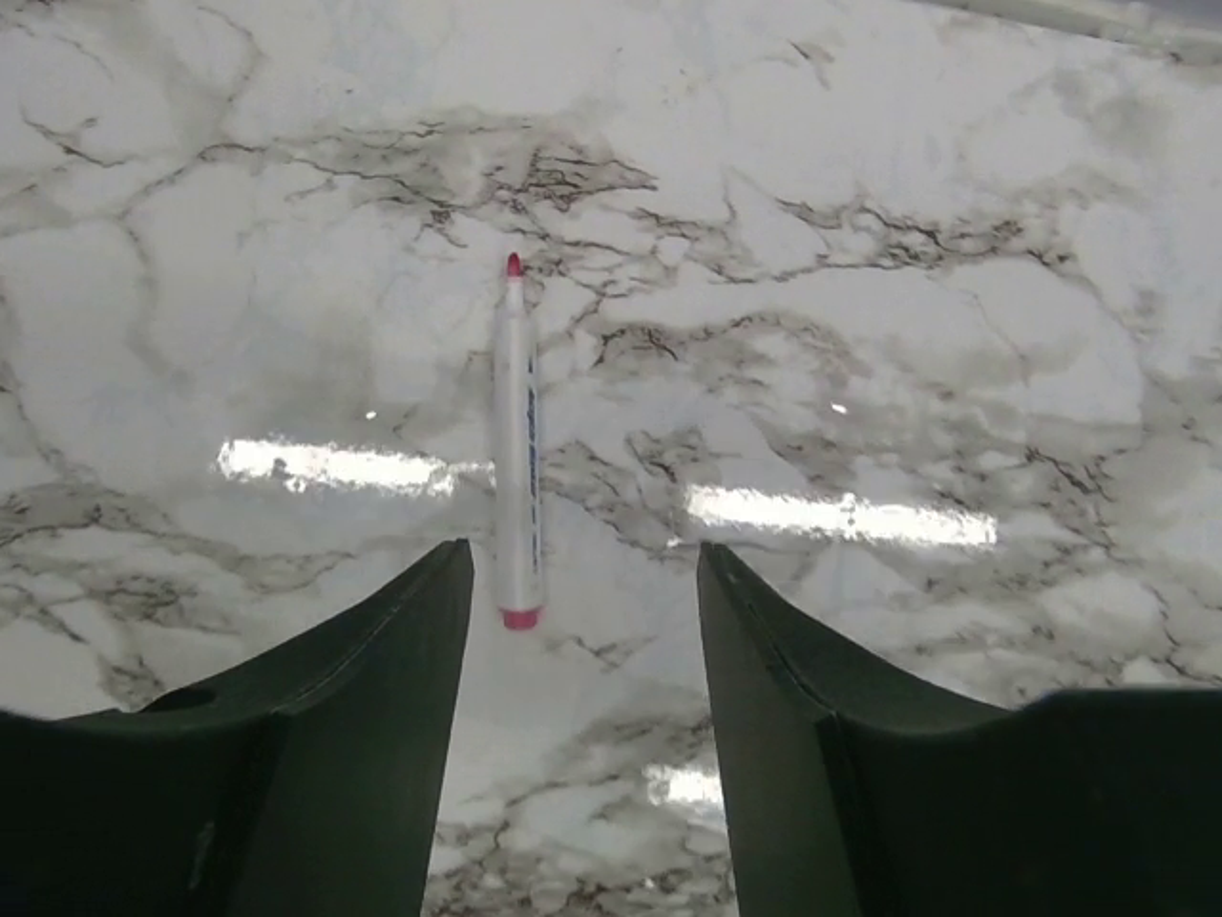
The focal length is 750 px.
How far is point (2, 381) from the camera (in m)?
0.22
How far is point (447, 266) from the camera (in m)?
0.23
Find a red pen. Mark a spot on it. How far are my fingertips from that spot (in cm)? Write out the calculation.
Where the fingertips would meet: pixel (584, 562), depth: about 14.9 cm
Red pen: pixel (518, 440), depth: about 22.4 cm
Ahead = object depth - fingertip depth = 22.4 - 14.9 = 7.5 cm
Right of the fingertips: about -2.3 cm
Down from the fingertips: about -2.7 cm
Distance = sqrt(ahead^2 + right^2 + down^2) = sqrt(7.5^2 + (-2.3)^2 + (-2.7)^2) = 8.3 cm
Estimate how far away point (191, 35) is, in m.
0.22
